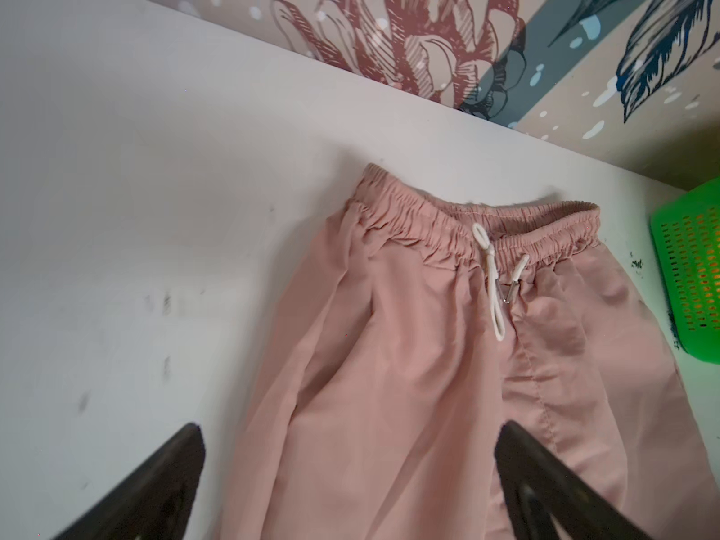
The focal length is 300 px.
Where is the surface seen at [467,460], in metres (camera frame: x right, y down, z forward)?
(0.074, 0.123, 0.217)

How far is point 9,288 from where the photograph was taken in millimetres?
156

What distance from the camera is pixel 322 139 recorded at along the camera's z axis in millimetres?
258

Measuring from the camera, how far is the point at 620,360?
337 millimetres

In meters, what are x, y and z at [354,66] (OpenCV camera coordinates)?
(-0.006, -0.191, 0.300)

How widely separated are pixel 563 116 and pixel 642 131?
0.132m

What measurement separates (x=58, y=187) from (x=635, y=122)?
0.600m

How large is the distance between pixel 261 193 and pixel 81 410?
6.27 inches

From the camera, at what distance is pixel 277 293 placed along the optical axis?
0.214 m

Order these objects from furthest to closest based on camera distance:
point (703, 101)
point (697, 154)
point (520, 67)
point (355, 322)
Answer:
point (697, 154) > point (703, 101) > point (520, 67) > point (355, 322)

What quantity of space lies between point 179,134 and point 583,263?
39.6cm

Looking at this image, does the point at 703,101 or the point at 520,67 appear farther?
the point at 703,101

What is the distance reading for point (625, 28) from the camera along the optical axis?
28.9 cm

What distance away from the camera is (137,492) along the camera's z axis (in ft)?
0.217

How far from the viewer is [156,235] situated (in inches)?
7.49

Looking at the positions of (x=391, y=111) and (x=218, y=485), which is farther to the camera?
(x=391, y=111)

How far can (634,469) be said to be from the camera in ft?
1.061
